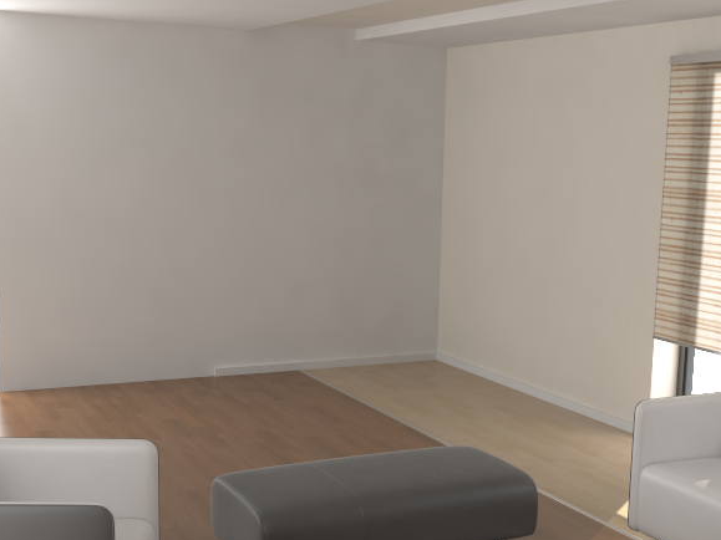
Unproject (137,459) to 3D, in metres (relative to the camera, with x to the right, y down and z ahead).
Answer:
(-0.80, 0.69, 4.02)

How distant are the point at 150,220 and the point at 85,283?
62 cm

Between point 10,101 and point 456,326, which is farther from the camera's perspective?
point 456,326

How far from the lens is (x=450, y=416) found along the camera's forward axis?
23.6ft

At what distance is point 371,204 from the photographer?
28.6 ft

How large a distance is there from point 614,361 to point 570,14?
219 centimetres

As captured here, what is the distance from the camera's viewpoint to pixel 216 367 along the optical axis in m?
8.31

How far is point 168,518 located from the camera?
5161 mm

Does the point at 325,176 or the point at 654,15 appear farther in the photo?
the point at 325,176

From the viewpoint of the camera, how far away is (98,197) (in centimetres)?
782

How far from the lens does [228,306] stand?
8.31 metres

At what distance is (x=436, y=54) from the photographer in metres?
8.80

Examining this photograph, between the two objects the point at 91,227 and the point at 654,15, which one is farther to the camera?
the point at 91,227

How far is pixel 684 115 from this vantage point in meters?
6.32

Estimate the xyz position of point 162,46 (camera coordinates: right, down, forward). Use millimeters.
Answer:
(-1360, -1540, 7901)

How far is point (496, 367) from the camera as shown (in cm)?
829

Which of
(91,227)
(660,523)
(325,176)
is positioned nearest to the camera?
(660,523)

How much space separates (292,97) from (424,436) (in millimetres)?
2959

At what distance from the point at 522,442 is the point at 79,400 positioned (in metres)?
2.99

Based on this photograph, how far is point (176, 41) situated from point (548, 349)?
3367mm

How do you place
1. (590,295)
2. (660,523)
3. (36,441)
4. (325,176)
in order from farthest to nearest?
(325,176), (590,295), (660,523), (36,441)

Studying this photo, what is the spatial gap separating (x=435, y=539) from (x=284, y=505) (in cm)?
67

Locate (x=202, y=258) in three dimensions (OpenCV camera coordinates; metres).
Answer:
(-1.14, -0.08, 8.18)
